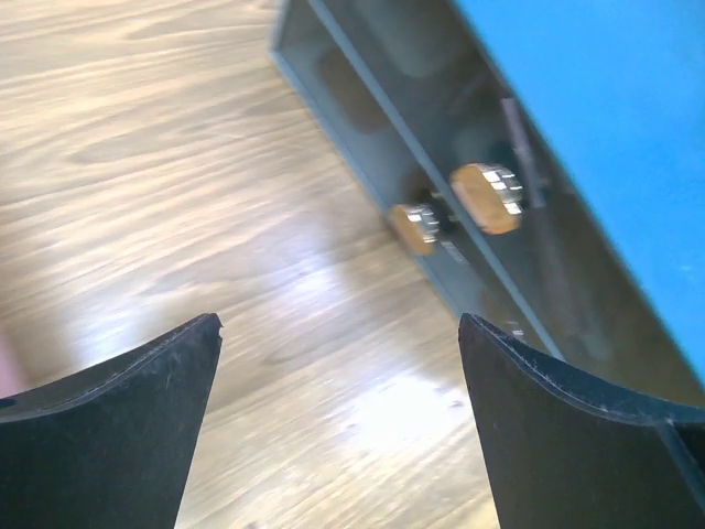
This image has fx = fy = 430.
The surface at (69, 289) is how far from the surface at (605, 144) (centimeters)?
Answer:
approx 29.9 cm
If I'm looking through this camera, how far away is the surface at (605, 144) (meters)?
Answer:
It's 0.197 m away.
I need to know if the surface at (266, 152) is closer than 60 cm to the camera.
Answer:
yes
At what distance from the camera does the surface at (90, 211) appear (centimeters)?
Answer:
26.3 cm from the camera.
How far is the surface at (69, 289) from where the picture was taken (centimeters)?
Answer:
The depth is 25.4 cm.
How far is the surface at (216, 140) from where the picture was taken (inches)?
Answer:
Close to 11.6 in.
